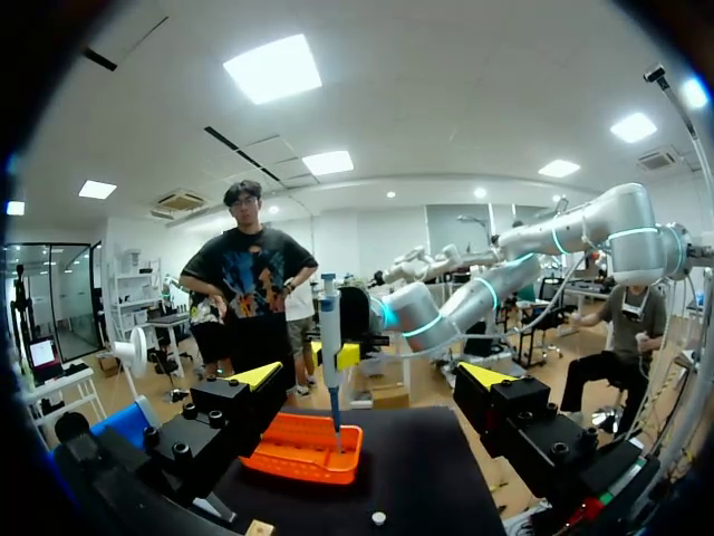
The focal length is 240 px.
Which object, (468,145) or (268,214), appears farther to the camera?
(268,214)

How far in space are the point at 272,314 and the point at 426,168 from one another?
3173 mm

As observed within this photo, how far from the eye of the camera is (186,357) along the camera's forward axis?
9.384 feet

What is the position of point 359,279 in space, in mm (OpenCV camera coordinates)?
(-152, 6, 4456)

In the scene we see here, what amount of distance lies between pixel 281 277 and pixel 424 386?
171.7 cm

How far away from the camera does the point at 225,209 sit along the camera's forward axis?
3709 mm

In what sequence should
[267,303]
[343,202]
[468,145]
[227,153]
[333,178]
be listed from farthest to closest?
1. [343,202]
2. [333,178]
3. [468,145]
4. [227,153]
5. [267,303]

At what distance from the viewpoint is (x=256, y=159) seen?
2396 millimetres

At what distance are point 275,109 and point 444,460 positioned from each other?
2431 millimetres

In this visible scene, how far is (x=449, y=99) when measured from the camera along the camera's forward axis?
1.602 metres

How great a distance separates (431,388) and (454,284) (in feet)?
8.361

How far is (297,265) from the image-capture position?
1.438 metres

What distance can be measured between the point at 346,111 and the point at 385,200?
295.1cm

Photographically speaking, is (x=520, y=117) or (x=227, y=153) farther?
(x=227, y=153)

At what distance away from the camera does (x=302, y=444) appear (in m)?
0.481

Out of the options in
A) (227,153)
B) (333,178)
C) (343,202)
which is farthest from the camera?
(343,202)

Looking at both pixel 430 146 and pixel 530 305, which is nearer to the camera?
pixel 530 305

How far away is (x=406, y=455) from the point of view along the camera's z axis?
0.438 m

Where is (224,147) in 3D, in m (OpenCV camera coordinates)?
(-1.553, -1.428, 1.935)

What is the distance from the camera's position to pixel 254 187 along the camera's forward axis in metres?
1.137

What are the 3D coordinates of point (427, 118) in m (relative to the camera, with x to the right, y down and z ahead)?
(0.609, -1.634, 1.957)

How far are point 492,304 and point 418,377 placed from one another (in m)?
2.073

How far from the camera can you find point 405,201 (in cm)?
485.5
